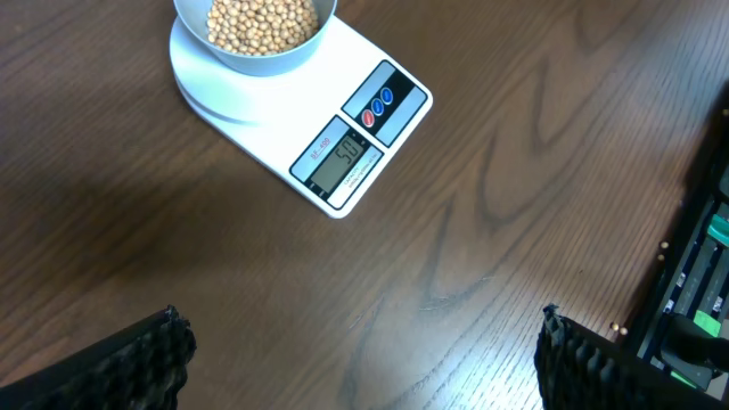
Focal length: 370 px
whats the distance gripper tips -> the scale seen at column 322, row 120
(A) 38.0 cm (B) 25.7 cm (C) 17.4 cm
B
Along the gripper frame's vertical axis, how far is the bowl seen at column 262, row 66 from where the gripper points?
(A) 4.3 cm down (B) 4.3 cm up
B
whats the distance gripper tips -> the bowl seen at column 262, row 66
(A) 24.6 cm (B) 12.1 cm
A
